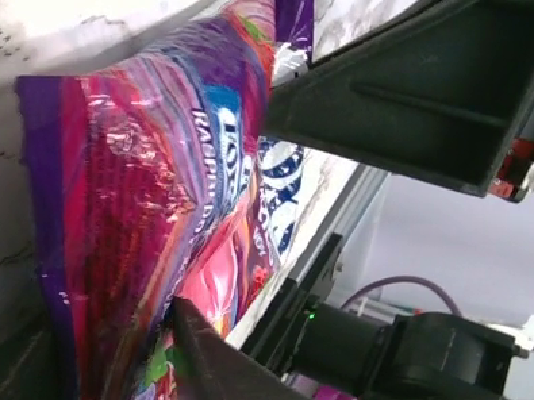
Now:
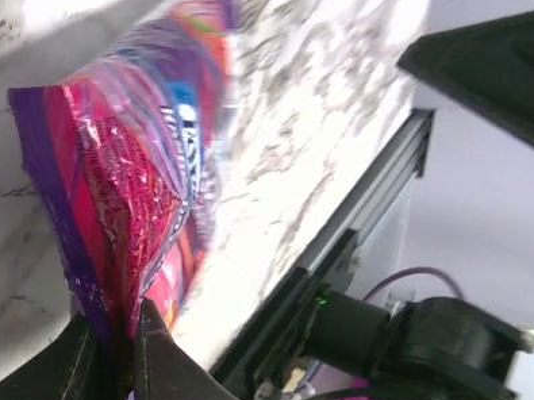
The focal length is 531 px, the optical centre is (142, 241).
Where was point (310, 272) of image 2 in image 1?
[298, 283]
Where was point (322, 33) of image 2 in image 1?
[335, 30]
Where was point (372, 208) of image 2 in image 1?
[353, 210]
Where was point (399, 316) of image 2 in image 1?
[390, 332]
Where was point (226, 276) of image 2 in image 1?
hidden
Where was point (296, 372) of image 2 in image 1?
hidden
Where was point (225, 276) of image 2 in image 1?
hidden
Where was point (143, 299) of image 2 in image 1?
moved
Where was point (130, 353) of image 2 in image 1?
on the gripper
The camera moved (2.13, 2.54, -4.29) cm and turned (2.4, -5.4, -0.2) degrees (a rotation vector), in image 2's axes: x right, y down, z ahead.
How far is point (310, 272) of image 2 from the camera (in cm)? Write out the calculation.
Match in image 1: (298, 283)
Lens distortion: small
With the camera's turn undone = (298, 283) rotated by (-2.4, 5.4, 0.2) degrees = (355, 308)
Parallax in x = 355 − 310 = 45 px
Pixels from centre = 355 − 142 = 213 px
Depth = (focal length × move right − pixels from centre × move ahead) ÷ parallax = (531 × 2.13 − 213 × (-4.29)) ÷ 45 = (1131.03 − (-913.77)) ÷ 45 = 2044.8 ÷ 45 = 45.4 cm
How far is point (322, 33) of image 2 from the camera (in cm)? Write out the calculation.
Match in image 1: (335, 30)
Lens distortion: small
With the camera's turn undone = (335, 30) rotated by (-2.4, 5.4, 0.2) degrees = (391, 48)
Parallax in x = 391 − 322 = 69 px
Pixels from centre = 391 − 142 = 249 px
Depth = (focal length × move right − pixels from centre × move ahead) ÷ parallax = (531 × 2.13 − 249 × (-4.29)) ÷ 69 = (1131.03 − (-1068.21)) ÷ 69 = 2199.24 ÷ 69 = 31.9 cm
